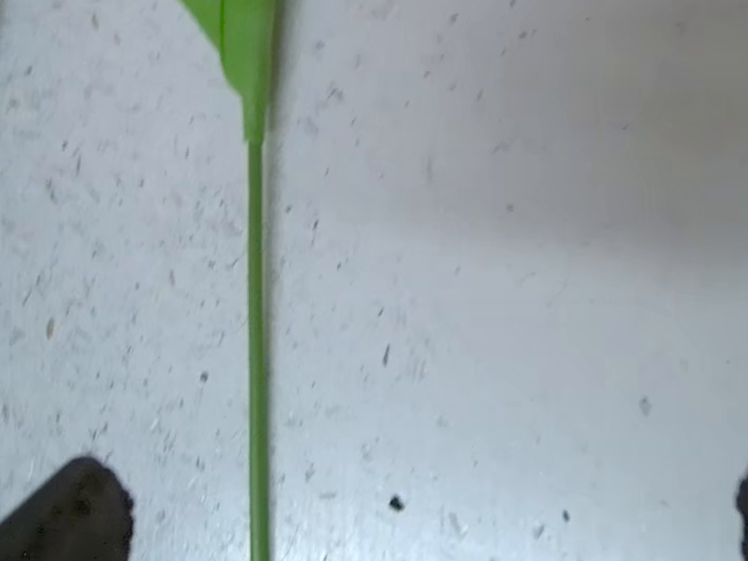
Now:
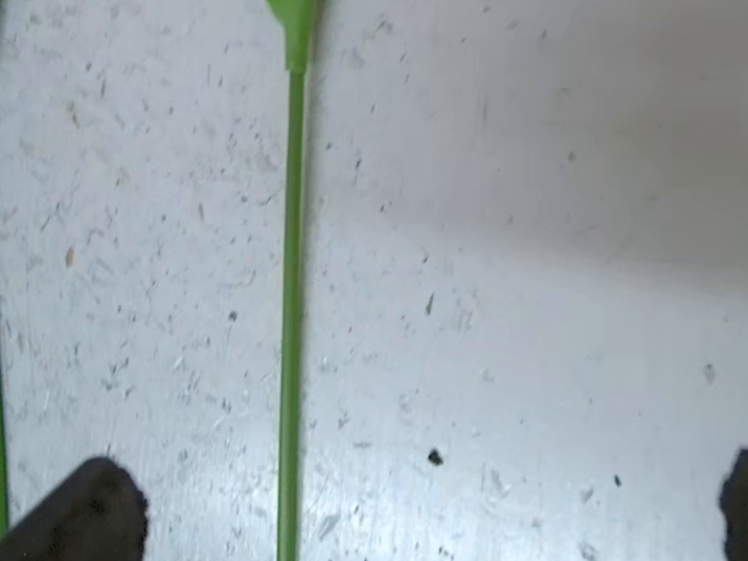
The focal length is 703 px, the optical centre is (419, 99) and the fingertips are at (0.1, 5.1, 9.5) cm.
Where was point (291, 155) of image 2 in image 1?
[252, 221]
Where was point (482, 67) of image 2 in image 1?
[425, 128]
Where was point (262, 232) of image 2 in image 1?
[228, 295]
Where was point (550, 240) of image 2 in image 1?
[496, 283]
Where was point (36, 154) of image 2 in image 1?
[17, 231]
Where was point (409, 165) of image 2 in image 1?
[363, 223]
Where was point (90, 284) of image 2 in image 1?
[70, 353]
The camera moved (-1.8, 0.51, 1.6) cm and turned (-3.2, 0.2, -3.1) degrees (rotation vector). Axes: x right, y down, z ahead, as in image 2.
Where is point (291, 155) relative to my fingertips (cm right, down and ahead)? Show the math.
In image 1: (252, 221)
Lens distortion: small
With the camera's turn undone = (252, 221) rotated by (3.2, -0.2, 3.1) degrees = (245, 172)
Disparity in x = 245 - 291 = -46 px
Pixels from centre = 245 - 419 = -174 px
Depth = (focal length * move right - pixels from centre * move ahead) / disparity = (703 * (-1.8) - (-174) * 1.6) / (-46) = (-1265.4 - (-278.4)) / (-46) = -987 / (-46) = 21.5 cm
Right of the camera = (x - centre x) * depth / focal length = (291 - 419) * 21.5 / 703 = -3.9 cm
Down from the camera = (y - centre y) * depth / focal length = (155 - 99) * 21.5 / 703 = 1.7 cm
From the fingertips = (right, down, depth) - fingertips = (-3.9, 1.7, 21.5) - (0.1, 5.1, 9.5) = (-4.0, -3.4, 12.0) cm
Between the fingers? no
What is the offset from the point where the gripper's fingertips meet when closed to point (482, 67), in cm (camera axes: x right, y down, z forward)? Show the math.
In image 1: (425, 128)
Lens distortion: small
With the camera's turn undone = (425, 128) rotated by (3.2, -0.2, 3.1) degrees = (422, 89)
Disparity in x = 422 - 482 = -60 px
Pixels from centre = 422 - 419 = 3 px
Depth = (focal length * move right - pixels from centre * move ahead) / disparity = (703 * (-1.8) - 3 * 1.6) / (-60) = (-1265.4 - 4.8) / (-60) = -1270.2 / (-60) = 21.2 cm
Right of the camera = (x - centre x) * depth / focal length = (482 - 419) * 21.2 / 703 = 1.9 cm
Down from the camera = (y - centre y) * depth / focal length = (67 - 99) * 21.2 / 703 = -1.0 cm
From the fingertips = (right, down, depth) - fingertips = (1.9, -1.0, 21.2) - (0.1, 5.1, 9.5) = (1.8, -6.1, 11.7) cm
Between the fingers? no
